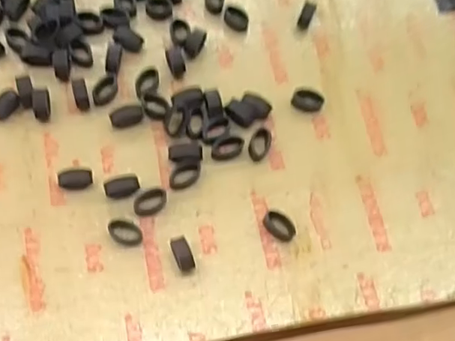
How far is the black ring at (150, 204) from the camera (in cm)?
34.4
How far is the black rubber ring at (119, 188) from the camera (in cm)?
34.6
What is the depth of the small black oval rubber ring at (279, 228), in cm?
34.4
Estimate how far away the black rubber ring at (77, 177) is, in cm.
34.8
